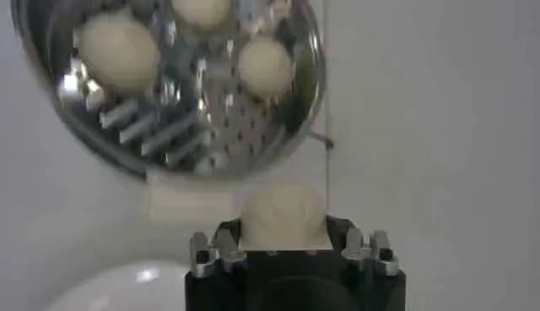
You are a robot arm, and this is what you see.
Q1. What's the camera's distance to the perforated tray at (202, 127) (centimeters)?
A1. 33.0 centimeters

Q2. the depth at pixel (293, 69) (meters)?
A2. 0.360 meters

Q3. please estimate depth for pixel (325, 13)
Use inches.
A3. 25.6 inches

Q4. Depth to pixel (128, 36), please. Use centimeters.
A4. 26.5 centimeters

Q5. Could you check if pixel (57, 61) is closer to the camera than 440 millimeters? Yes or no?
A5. yes

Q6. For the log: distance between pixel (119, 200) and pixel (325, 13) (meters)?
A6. 0.591 meters

